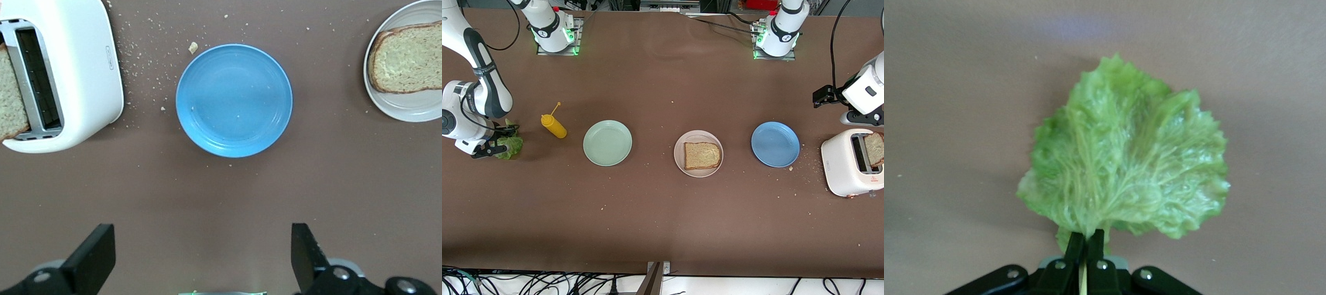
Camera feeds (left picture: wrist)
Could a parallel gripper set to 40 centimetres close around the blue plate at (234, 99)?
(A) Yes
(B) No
A
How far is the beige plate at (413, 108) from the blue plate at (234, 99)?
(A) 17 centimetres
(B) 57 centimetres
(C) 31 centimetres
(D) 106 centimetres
C
